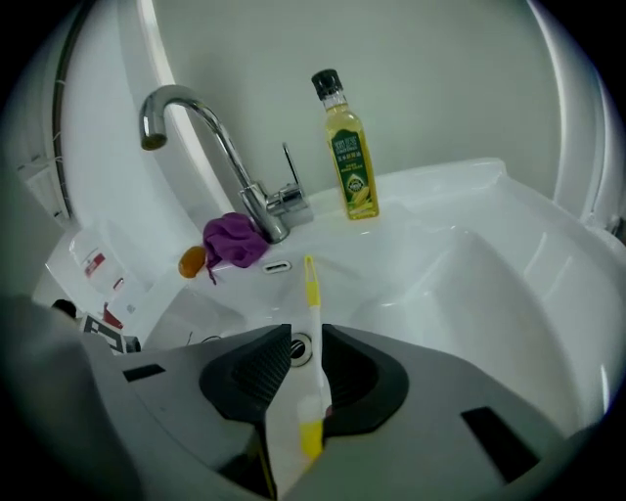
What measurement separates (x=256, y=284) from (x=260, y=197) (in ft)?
0.51

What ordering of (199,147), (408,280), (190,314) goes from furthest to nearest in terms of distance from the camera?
(199,147) > (190,314) > (408,280)

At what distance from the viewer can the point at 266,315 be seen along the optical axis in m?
0.30

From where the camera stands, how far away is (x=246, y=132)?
326 mm

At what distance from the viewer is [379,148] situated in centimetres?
31.1

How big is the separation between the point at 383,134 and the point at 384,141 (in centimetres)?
1.7

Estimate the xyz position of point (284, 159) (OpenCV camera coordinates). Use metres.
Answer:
(-0.073, -0.249, 0.362)

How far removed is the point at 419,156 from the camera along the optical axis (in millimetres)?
299

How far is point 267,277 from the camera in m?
0.25

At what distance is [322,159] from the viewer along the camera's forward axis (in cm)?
35.1

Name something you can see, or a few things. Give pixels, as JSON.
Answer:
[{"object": "brush handle", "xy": [310, 295]}]

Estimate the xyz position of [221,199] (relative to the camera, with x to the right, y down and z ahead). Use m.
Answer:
(-0.301, -0.173, 0.439)

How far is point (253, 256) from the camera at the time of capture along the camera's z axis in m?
0.23

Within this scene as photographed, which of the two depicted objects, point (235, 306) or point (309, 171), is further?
point (309, 171)

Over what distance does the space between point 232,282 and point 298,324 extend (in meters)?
0.16

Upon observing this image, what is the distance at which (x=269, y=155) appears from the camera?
360 millimetres

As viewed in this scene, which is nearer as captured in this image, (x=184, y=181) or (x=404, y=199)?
(x=404, y=199)

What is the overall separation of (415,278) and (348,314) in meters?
0.13
